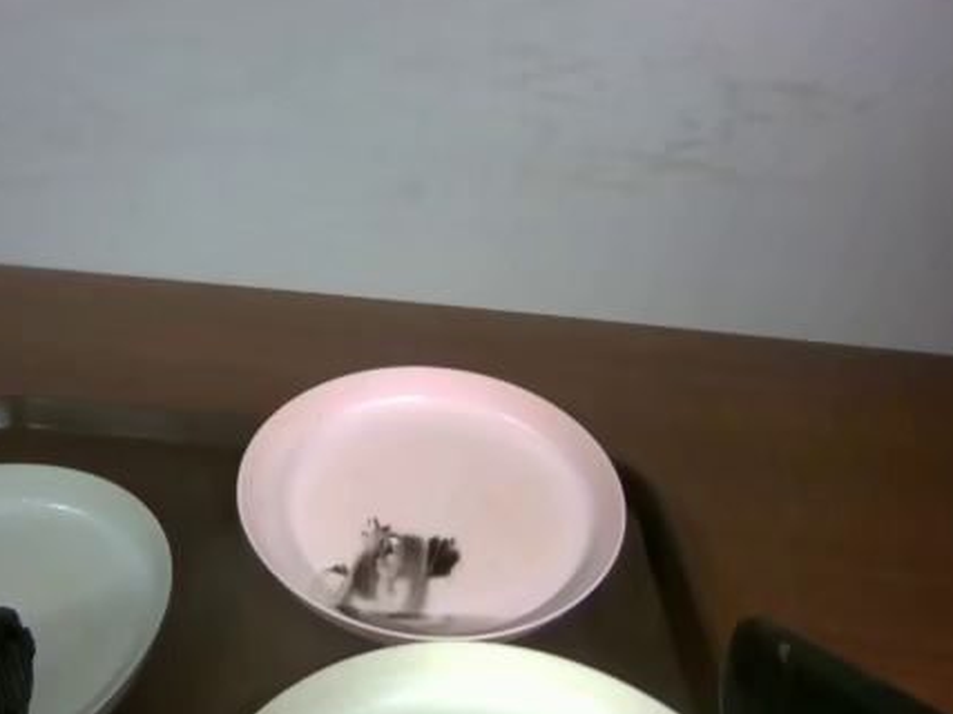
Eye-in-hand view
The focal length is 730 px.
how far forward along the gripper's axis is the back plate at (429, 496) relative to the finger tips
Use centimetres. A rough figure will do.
25 centimetres or so.

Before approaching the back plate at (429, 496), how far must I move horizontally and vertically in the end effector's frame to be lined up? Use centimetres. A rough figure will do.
Move the gripper 3 centimetres right and 14 centimetres down.

